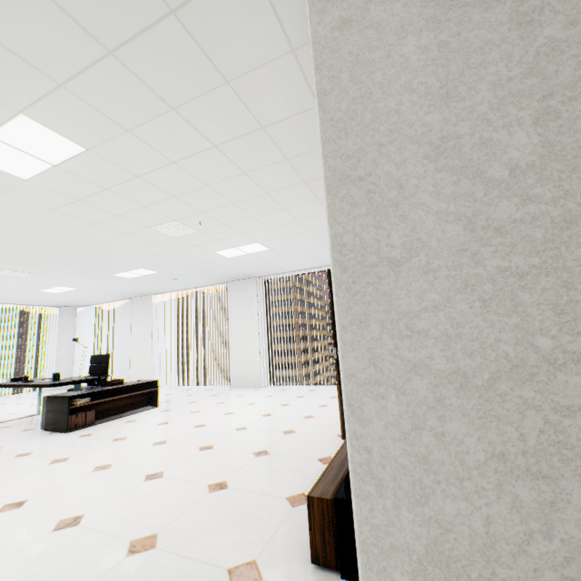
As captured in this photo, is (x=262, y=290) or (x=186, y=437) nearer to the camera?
(x=186, y=437)

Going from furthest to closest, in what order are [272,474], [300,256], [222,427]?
[300,256] → [222,427] → [272,474]

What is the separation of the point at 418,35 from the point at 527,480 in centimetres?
127

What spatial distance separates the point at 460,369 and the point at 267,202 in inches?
136

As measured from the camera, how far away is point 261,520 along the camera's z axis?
198 cm

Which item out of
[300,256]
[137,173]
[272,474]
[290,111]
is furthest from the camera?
[300,256]

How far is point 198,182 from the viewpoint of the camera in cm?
324

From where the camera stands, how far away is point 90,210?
372 cm

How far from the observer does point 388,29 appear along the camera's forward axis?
3.13 ft

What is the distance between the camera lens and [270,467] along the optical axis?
2.82 metres

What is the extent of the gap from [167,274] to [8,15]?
597 cm

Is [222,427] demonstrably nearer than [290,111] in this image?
No

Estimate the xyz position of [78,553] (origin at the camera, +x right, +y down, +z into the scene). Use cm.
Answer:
(-130, 161, 178)

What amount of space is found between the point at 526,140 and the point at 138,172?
3.23 m

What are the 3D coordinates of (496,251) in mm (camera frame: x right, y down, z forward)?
(533, -102, 753)

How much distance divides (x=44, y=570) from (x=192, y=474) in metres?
1.22

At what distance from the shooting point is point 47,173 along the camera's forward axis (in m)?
2.92

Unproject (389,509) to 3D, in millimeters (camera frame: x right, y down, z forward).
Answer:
(265, 585, 775)

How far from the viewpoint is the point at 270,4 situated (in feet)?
5.20

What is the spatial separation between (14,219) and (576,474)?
18.0 ft

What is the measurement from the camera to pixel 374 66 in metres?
0.96

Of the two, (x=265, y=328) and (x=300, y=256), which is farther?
(x=265, y=328)

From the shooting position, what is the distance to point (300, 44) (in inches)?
71.1
